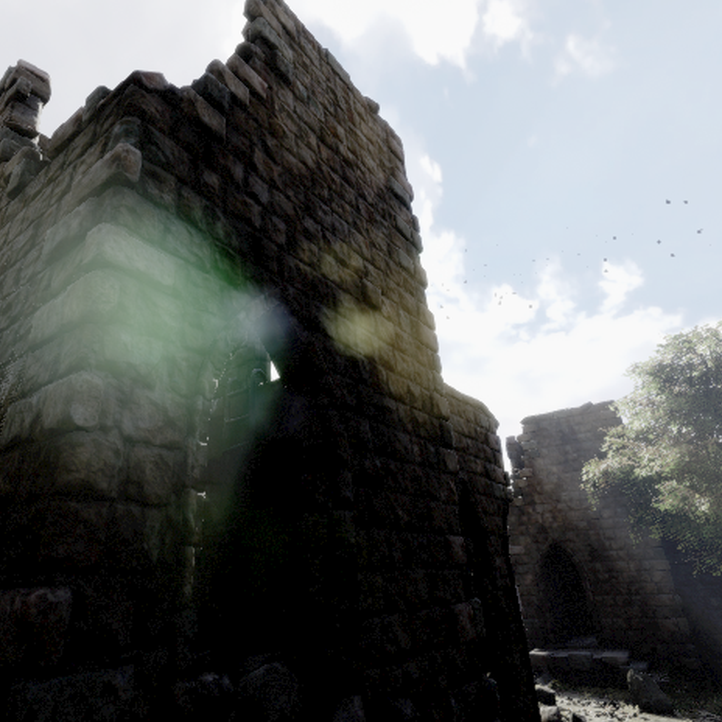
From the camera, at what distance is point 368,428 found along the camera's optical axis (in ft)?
20.0

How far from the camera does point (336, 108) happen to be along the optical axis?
26.6 feet

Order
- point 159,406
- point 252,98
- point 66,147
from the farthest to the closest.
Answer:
point 252,98, point 66,147, point 159,406

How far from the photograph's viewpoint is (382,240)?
26.6 ft

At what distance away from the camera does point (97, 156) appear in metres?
4.27

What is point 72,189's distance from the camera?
420 centimetres

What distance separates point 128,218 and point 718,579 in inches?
1024

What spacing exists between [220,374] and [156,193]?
67.0 inches

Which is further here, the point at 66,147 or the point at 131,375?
the point at 66,147

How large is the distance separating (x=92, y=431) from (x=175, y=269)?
1.59 metres

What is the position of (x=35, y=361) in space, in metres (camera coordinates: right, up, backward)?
(-2.56, 0.00, -3.70)

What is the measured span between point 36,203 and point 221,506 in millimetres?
6278

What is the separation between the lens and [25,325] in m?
4.04

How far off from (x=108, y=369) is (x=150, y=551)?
1261 mm

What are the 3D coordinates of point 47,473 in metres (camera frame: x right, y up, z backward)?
(-2.00, -0.71, -3.06)

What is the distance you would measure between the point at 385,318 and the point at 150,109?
13.7 feet

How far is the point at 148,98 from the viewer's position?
437cm

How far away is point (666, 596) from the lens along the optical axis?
21.6m

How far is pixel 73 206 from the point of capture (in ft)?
13.4

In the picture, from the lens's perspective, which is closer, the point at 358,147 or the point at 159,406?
the point at 159,406

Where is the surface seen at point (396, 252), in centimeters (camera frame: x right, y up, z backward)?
(58, 188, -847)

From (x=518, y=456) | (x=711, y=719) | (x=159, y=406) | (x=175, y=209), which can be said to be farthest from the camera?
(x=518, y=456)

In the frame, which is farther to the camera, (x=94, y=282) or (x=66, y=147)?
(x=66, y=147)
